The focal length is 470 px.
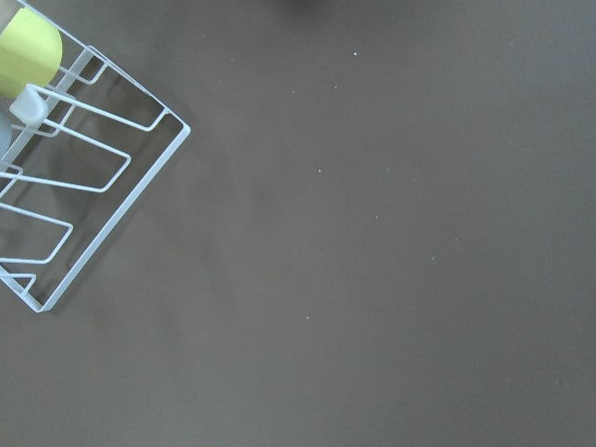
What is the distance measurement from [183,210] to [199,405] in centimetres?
18.0

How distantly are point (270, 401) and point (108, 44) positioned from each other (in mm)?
374

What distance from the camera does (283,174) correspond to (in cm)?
42.8

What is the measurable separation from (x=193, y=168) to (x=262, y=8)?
0.164 m

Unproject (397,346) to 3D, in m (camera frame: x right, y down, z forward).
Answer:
(0.087, 0.107, 0.406)

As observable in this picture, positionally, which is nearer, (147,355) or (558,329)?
(558,329)

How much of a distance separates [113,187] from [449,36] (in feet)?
1.112

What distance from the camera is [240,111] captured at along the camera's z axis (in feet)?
1.432

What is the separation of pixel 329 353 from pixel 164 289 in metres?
0.163

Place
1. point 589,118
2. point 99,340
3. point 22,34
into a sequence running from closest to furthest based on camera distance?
point 22,34 → point 589,118 → point 99,340

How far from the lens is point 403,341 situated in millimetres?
405

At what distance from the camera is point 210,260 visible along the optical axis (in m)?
0.432

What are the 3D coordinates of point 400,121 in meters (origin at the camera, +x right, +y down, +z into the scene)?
(0.091, -0.091, 0.417)

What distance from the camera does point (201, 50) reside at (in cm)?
44.5

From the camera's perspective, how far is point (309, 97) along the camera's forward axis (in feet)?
1.408

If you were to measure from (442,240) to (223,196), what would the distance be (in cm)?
20.0

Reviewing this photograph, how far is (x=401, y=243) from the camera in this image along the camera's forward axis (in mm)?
411

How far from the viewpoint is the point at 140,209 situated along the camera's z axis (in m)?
0.444

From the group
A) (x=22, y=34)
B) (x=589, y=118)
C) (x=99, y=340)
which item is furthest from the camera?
(x=99, y=340)

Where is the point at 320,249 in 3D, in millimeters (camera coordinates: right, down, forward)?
(20, 23, 420)

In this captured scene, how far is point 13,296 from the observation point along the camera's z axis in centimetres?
45.6

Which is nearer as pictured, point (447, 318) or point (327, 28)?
point (447, 318)
